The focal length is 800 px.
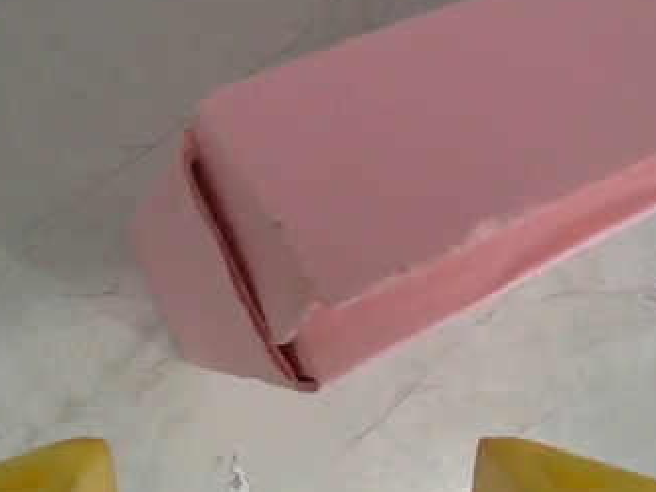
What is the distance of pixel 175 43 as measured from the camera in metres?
0.22

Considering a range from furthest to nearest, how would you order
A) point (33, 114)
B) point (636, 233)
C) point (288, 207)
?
1. point (636, 233)
2. point (33, 114)
3. point (288, 207)

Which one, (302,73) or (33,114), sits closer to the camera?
(302,73)

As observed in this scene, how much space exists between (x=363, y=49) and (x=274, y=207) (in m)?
0.03

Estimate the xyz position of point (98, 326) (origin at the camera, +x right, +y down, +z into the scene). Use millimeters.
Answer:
(-60, 21, 206)

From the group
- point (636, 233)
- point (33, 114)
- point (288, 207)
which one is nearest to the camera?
point (288, 207)

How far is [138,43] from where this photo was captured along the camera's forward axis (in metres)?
0.21

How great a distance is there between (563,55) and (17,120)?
0.463 feet

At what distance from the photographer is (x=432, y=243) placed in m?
0.11

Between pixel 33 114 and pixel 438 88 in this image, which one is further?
pixel 33 114

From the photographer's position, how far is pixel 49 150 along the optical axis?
0.672 feet

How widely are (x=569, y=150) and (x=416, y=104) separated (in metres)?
0.02

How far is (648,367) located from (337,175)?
0.19 metres

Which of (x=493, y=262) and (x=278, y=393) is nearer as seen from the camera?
(x=493, y=262)

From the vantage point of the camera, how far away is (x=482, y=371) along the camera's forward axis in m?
0.24

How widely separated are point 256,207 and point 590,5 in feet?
0.23

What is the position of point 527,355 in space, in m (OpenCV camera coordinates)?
(0.060, 0.033, 0.247)

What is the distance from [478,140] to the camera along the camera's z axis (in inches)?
4.61

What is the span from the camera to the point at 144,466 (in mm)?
207

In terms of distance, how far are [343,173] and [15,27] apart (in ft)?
0.44

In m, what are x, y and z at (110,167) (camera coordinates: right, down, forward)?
(-0.058, -0.021, 0.210)

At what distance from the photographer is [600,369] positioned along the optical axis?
0.839 feet

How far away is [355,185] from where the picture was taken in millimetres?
111
